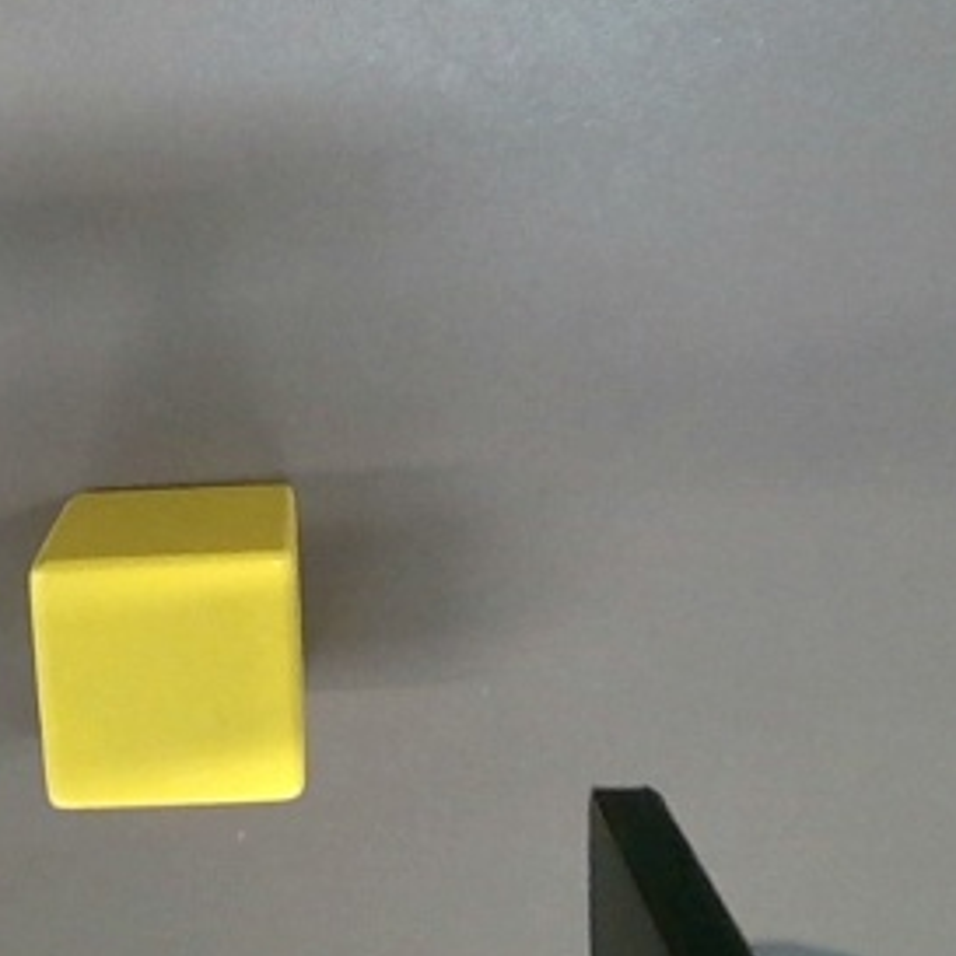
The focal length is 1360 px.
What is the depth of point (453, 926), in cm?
31.3
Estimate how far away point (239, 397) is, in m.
0.294
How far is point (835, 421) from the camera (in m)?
0.294
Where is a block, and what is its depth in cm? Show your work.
Position in the image: (173, 646)
Opposite edges: (161, 487), (174, 805)
Size in pixels = √((174 − 161)² + (805 − 487)²) = 318 px
Real size ≈ 6.5 cm
Distance = focal length × real size ÷ size in pixels = 1360 × 6.5 ÷ 318 = 27.8 cm
